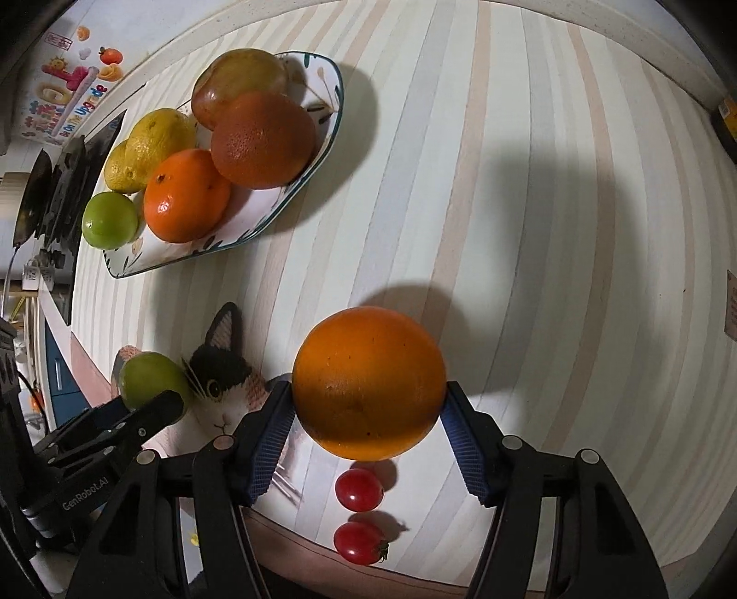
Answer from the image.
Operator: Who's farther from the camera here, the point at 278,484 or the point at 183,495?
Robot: The point at 278,484
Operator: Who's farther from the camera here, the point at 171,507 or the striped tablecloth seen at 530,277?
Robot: The striped tablecloth seen at 530,277
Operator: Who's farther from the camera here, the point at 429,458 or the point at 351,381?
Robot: The point at 429,458
